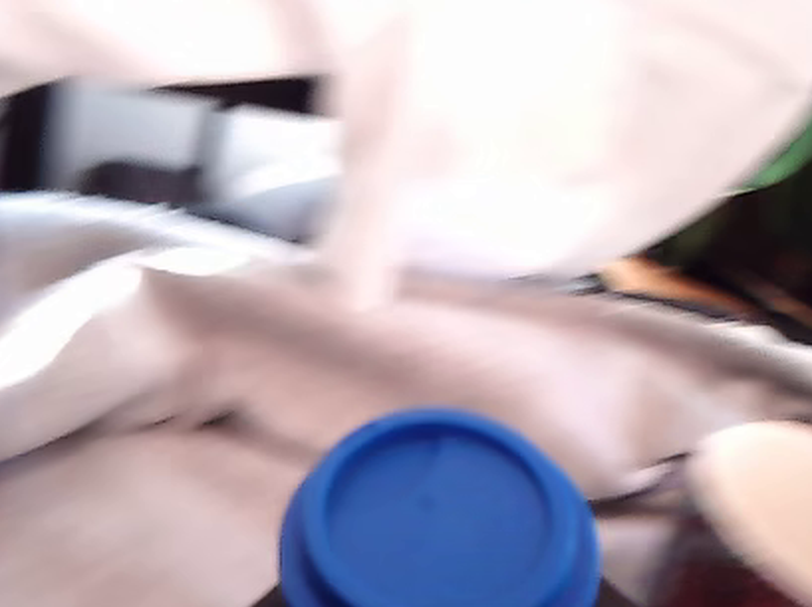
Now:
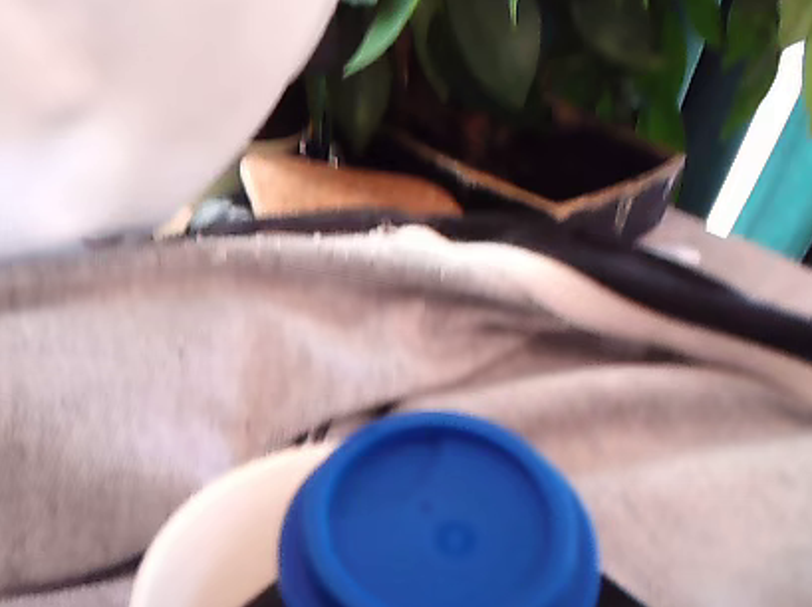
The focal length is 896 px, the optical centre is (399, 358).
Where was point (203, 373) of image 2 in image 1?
[607, 390]
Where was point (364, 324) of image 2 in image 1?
[712, 390]
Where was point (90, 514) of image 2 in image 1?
hidden
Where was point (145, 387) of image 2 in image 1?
[577, 385]
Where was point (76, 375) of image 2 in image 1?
[540, 362]
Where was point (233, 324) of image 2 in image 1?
[622, 363]
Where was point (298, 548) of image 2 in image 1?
on the gripper
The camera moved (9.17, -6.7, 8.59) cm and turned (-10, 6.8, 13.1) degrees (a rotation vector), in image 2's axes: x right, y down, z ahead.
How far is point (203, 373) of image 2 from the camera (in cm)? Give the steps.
Same point in image 1: (607, 390)
Lens distortion: small
Corrected for the turn = (607, 390) rotated by (10, -6.8, -13.1) degrees = (484, 199)
Disparity in x = 484 - 203 = 281 px
Pixels from centre = 484 - 399 = 85 px
Depth = (focal length * move right - pixels from centre * move ahead) / disparity = (896 * 9.17 - 85 * 8.59) / 281 = (8216.32 - 730.15) / 281 = 7486.17 / 281 = 26.6 cm
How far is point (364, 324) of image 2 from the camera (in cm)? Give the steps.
Same point in image 1: (712, 390)
Lens distortion: small
Corrected for the turn = (712, 390) rotated by (10, -6.8, -13.1) degrees = (583, 177)
Disparity in x = 583 - 364 = 219 px
Pixels from centre = 583 - 399 = 184 px
Depth = (focal length * move right - pixels from centre * move ahead) / disparity = (896 * 9.17 - 184 * 8.59) / 219 = (8216.32 - 1580.56) / 219 = 6635.76 / 219 = 30.3 cm
